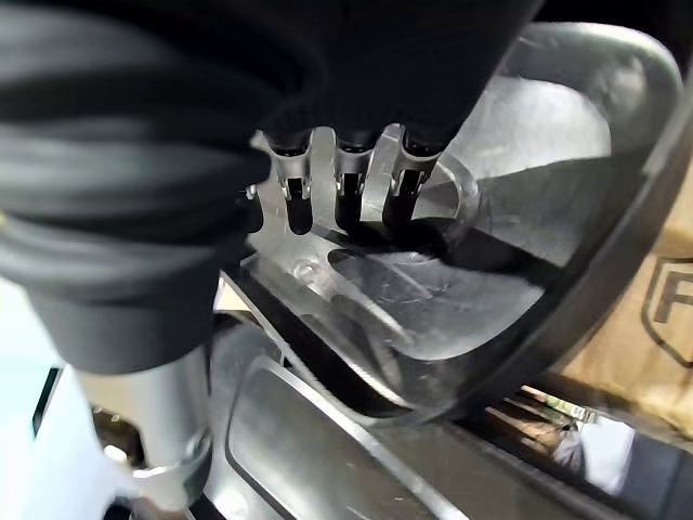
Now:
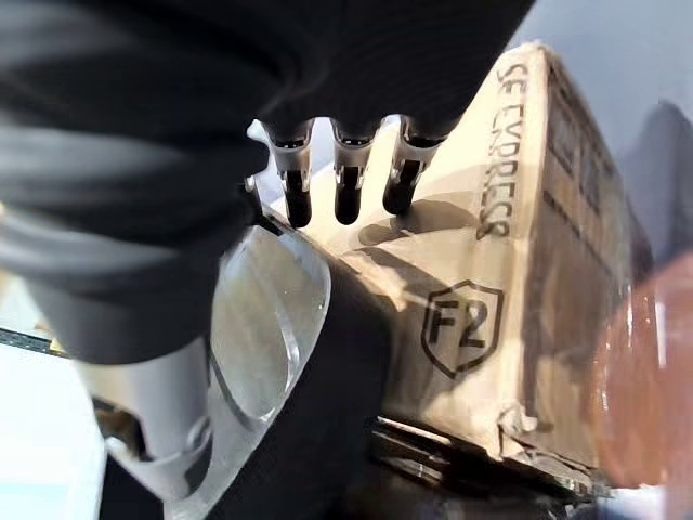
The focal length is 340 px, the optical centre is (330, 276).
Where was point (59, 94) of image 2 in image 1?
on the gripper
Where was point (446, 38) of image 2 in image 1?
on the gripper
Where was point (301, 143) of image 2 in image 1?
on the gripper
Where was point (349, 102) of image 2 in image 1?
on the gripper
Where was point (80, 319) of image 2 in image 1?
on the gripper
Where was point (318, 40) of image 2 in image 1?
on the gripper
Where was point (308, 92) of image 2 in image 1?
on the gripper
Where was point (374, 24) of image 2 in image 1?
on the gripper
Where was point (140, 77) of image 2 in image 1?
on the gripper
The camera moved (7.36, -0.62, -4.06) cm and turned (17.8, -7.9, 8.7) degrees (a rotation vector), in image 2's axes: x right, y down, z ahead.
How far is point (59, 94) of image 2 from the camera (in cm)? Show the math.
Same point in image 1: it moves with the camera, so can't triangulate
Depth ≈ 4.3 cm
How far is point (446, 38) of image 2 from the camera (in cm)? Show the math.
Same point in image 1: it moves with the camera, so can't triangulate
Depth ≈ 6.9 cm
